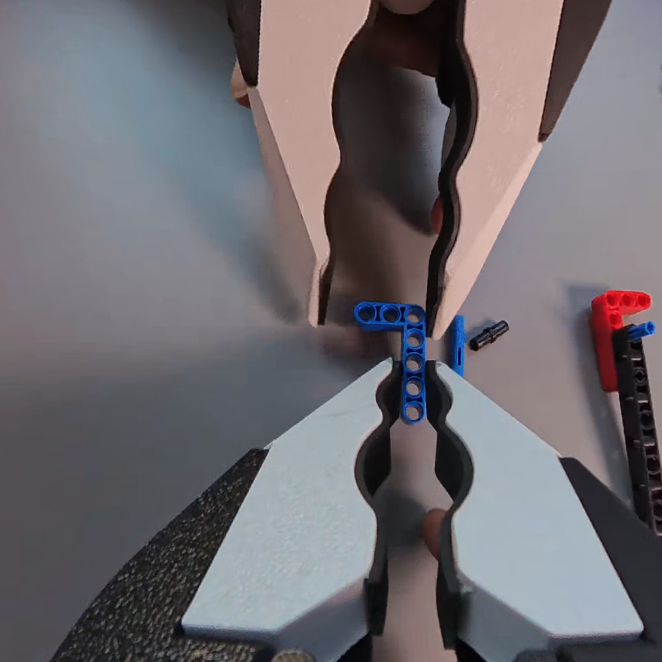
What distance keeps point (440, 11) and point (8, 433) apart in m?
0.18

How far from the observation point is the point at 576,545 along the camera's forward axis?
0.06 meters

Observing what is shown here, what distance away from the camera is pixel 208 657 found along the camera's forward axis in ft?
0.19

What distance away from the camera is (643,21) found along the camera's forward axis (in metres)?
0.25

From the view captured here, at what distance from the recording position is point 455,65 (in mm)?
134

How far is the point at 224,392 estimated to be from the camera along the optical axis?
156 mm

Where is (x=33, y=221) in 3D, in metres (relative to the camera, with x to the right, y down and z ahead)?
(-0.089, -0.030, 0.174)

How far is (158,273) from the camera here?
0.17 m

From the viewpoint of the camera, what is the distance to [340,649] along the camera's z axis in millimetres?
68

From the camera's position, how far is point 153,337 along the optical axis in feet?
0.53

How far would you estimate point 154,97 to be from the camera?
19.8 cm

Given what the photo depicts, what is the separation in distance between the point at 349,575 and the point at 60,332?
129 millimetres

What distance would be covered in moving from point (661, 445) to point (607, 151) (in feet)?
0.45

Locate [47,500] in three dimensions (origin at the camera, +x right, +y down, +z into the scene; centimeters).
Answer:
(-7.6, 4.9, 14.0)

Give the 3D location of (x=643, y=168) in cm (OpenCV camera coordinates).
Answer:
(14.9, -7.5, 21.2)
